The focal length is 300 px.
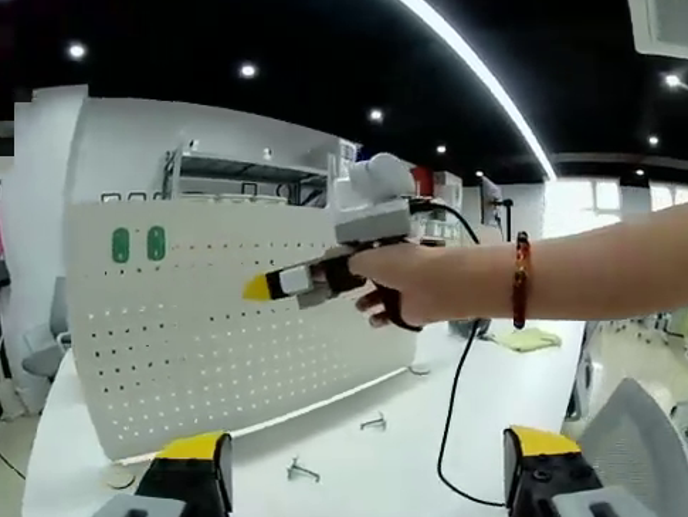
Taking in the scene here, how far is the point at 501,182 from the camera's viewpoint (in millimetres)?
5400

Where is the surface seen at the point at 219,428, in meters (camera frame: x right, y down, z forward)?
(-0.207, 0.264, 0.396)

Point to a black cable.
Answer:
(453, 399)

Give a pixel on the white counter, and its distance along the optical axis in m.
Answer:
(369, 514), 0.254 m

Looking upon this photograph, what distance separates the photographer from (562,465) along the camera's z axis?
0.055 meters

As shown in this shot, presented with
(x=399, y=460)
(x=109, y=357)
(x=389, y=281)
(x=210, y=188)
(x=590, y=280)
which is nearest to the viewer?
(x=590, y=280)

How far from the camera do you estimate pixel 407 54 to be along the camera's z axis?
2390 millimetres

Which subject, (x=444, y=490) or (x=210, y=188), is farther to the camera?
(x=210, y=188)

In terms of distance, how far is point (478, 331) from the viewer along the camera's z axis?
99.0 centimetres

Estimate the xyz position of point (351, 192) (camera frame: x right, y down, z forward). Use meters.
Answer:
(0.006, -0.058, 0.258)

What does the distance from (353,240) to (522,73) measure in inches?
134.77

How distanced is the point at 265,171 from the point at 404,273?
274.2cm

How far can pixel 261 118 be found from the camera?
3.057m

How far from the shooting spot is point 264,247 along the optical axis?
45.9cm

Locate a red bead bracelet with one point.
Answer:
[522, 280]

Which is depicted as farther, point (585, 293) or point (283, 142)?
point (283, 142)

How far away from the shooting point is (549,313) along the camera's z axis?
174 mm

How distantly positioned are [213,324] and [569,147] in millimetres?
5588

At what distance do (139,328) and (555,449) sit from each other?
436 mm

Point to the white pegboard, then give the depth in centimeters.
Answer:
[227, 323], 41.8 centimeters

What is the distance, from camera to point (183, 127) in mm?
2456
